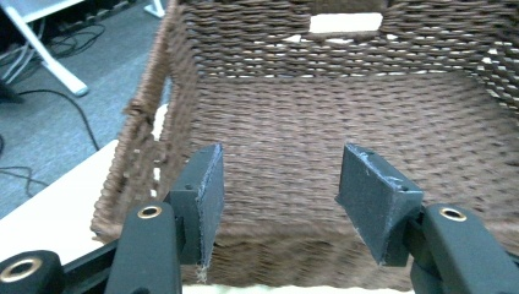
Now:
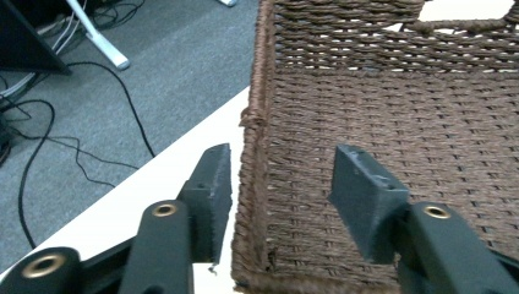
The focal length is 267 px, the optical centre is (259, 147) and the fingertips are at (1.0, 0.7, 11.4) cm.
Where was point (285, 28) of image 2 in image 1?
[201, 42]
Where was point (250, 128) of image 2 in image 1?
[132, 115]
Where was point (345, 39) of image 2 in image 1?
[255, 50]
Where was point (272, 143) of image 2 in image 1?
[192, 144]
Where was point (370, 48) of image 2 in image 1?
[278, 57]
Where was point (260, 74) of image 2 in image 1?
[149, 73]
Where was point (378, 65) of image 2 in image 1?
[290, 72]
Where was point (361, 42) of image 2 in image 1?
[269, 52]
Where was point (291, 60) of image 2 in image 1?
[213, 71]
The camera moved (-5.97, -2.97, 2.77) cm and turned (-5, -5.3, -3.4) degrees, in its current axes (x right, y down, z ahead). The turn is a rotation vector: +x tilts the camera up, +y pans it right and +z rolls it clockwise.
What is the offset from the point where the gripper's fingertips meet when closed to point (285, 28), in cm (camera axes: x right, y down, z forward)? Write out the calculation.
Match in image 1: (201, 42)
Lens distortion: small
With the camera's turn undone = (201, 42) rotated by (5, 5.3, 3.4) degrees = (232, 13)
Shift in x = 232 − 285 = -53 px
Pixels from centre = 232 − 259 = -27 px
Depth = (focal length × move right − pixels from centre × move ahead) ÷ shift = (267 × (-5.97) − (-27) × 2.77) ÷ (-53) = (-1593.99 − (-74.79)) ÷ (-53) = -1519.2 ÷ (-53) = 28.7 cm
Right of the camera = (x − centre x) × depth ÷ focal length = (285 − 259) × 28.7 ÷ 267 = 2.8 cm
Down from the camera = (y − centre y) × depth ÷ focal length = (28 − 147) × 28.7 ÷ 267 = -12.8 cm
From the fingertips = (right, down, depth) − fingertips = (2.8, -12.8, 28.7) − (1.0, 0.7, 11.4) = (1.8, -13.5, 17.3) cm
Between the fingers? no
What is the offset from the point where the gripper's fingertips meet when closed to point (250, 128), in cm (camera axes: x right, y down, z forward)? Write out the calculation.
Match in image 1: (132, 115)
Lens distortion: small
With the camera's turn undone = (132, 115) rotated by (5, 5.3, 3.4) degrees = (162, 86)
Shift in x = 162 − 250 = -88 px
Pixels from centre = 162 − 259 = -97 px
Depth = (focal length × move right − pixels from centre × move ahead) ÷ shift = (267 × (-5.97) − (-97) × 2.77) ÷ (-88) = (-1593.99 − (-268.69)) ÷ (-88) = -1325.3 ÷ (-88) = 15.1 cm
Right of the camera = (x − centre x) × depth ÷ focal length = (250 − 259) × 15.1 ÷ 267 = -0.5 cm
Down from the camera = (y − centre y) × depth ÷ focal length = (128 − 147) × 15.1 ÷ 267 = -1.1 cm
From the fingertips = (right, down, depth) − fingertips = (-0.5, -1.1, 15.1) − (1.0, 0.7, 11.4) = (-1.5, -1.8, 3.7) cm
Between the fingers? no
